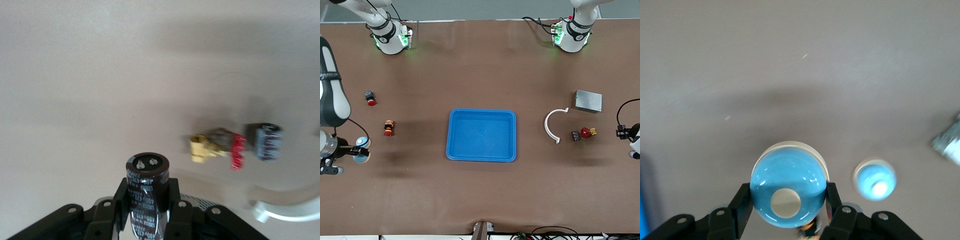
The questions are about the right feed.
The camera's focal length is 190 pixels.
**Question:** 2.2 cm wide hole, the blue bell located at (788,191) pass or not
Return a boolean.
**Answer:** False

